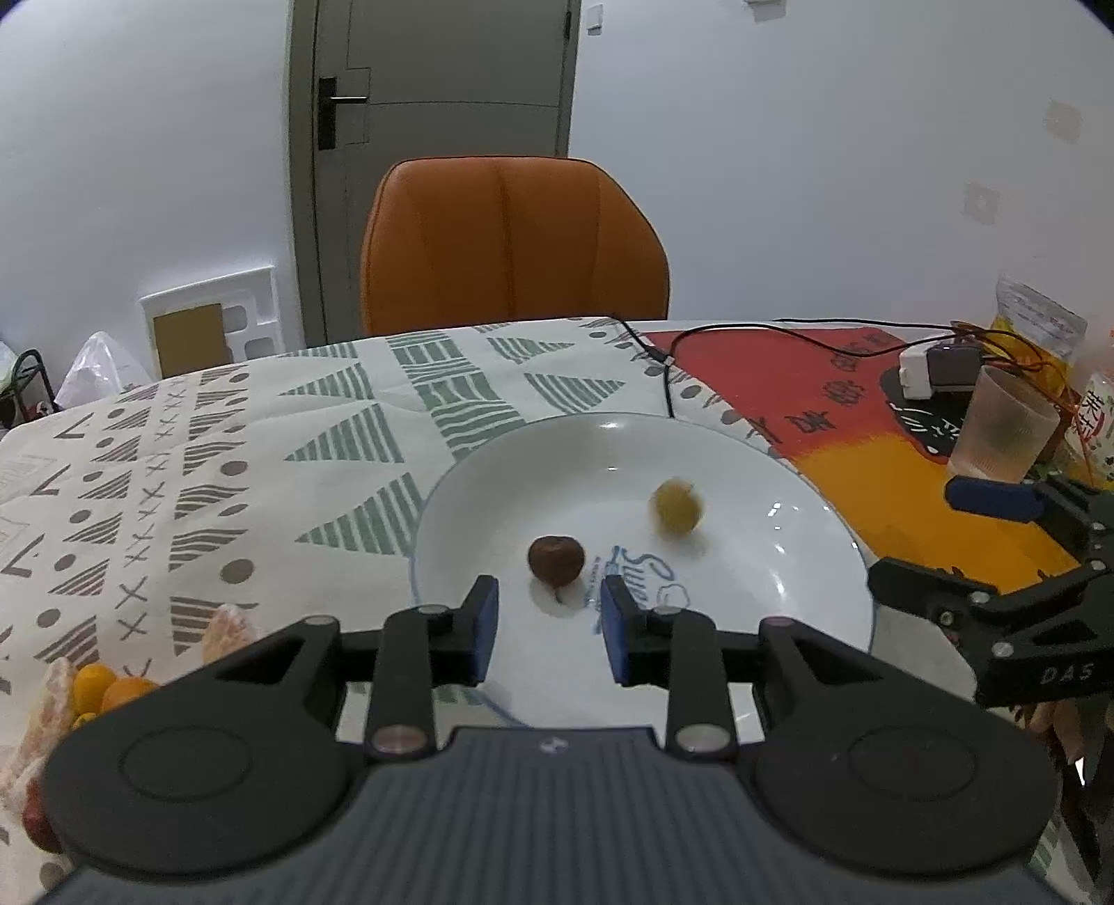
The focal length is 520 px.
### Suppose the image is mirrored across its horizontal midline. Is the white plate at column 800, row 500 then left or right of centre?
Right.

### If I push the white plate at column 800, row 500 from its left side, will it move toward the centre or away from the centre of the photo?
Away from the centre.

